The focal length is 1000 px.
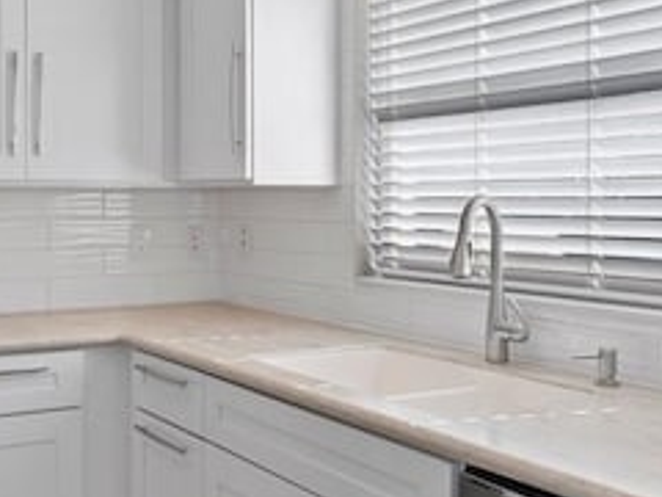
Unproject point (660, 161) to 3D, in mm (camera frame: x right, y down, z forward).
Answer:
(680, -181, 2113)

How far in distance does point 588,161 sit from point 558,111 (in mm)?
152

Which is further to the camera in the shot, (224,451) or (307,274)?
(307,274)

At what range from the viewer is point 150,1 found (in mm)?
3302

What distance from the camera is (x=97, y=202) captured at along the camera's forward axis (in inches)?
138

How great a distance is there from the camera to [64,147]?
10.4 feet

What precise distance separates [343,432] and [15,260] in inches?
72.3

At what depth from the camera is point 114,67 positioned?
10.6 ft

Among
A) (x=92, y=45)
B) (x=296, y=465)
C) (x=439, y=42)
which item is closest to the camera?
(x=296, y=465)

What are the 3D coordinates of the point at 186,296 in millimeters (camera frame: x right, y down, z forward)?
(-540, 178, 3680)

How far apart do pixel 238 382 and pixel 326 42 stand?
1247 mm

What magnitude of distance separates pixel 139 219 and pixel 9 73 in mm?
759

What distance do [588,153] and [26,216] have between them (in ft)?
6.41

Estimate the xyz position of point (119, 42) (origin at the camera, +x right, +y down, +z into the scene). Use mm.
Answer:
(-698, -677, 3253)

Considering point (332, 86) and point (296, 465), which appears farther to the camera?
point (332, 86)

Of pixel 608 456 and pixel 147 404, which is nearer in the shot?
pixel 608 456

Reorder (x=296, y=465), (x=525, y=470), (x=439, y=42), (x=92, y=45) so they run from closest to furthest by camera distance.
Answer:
(x=525, y=470) < (x=296, y=465) < (x=439, y=42) < (x=92, y=45)

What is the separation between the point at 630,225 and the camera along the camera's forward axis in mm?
2190

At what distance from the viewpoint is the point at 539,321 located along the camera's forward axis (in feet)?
7.74

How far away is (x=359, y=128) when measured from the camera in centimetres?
303

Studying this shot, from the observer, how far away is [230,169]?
301cm

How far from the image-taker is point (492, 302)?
7.75ft

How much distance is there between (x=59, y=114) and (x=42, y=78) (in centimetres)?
12
